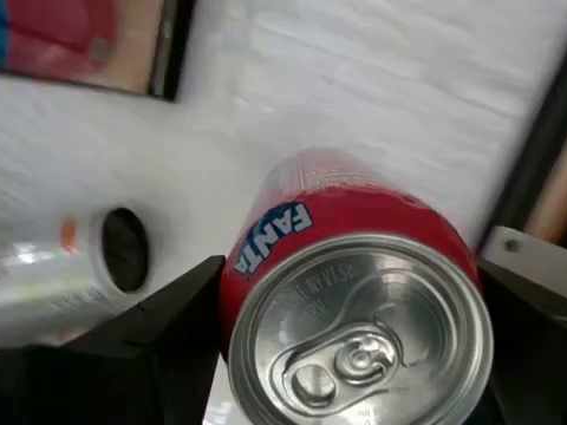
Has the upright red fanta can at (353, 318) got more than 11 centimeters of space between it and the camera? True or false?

False.

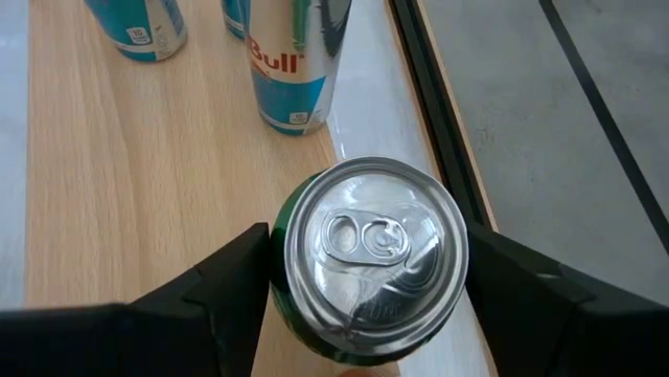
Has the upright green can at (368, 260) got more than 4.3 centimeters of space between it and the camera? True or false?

True.

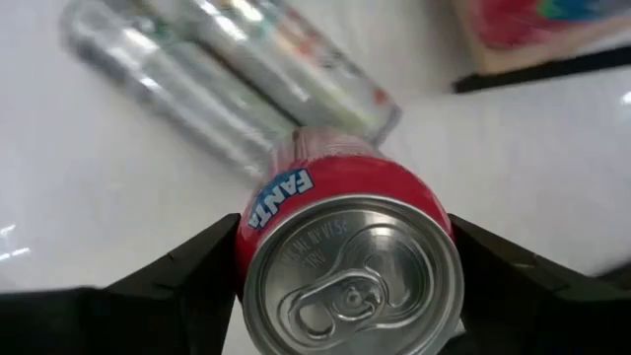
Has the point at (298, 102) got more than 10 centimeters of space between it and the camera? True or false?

True.

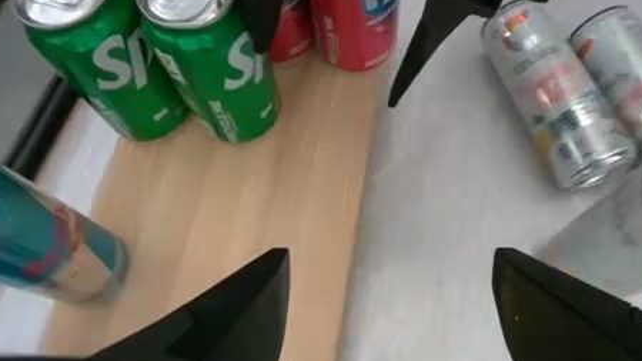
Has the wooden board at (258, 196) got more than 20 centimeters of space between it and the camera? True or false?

True.

